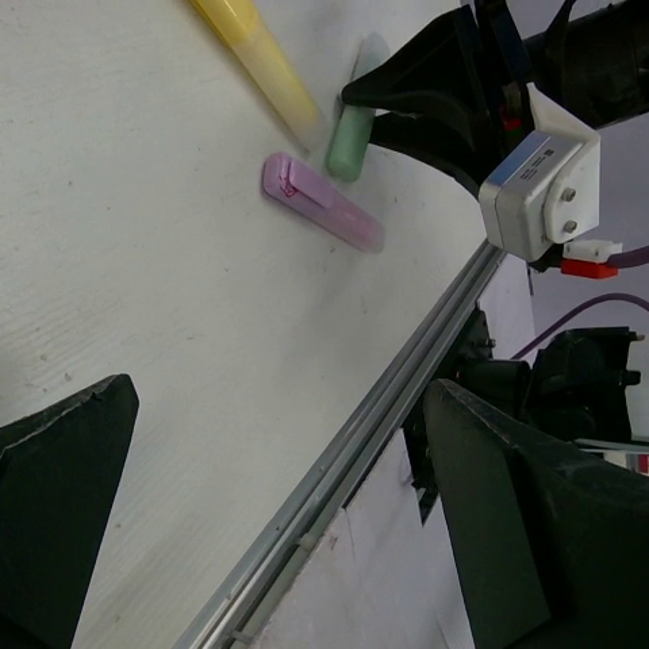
(1) Leave the leftmost of the two items and take the other. Which one gets taken, the yellow highlighter at 235,20 or the green highlighter at 350,141?
Solution: the green highlighter
(2) In the camera's image, would moving the yellow highlighter at 235,20 straight to the right head it toward the green highlighter at 350,141?
Solution: yes
